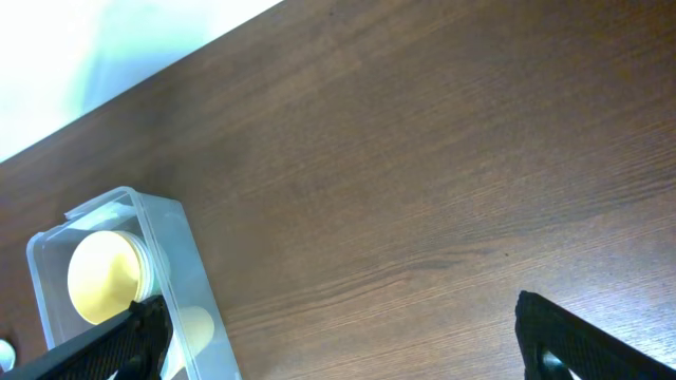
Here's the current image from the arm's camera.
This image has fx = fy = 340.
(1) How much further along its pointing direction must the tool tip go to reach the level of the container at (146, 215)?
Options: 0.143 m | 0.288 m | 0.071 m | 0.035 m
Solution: 0.288 m
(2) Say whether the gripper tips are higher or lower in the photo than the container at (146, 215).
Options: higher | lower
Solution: lower
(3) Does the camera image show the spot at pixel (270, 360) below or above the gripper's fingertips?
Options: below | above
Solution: below
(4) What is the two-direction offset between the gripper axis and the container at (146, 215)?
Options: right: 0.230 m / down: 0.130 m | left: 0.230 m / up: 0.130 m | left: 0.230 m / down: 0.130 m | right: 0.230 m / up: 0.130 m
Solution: left: 0.230 m / down: 0.130 m
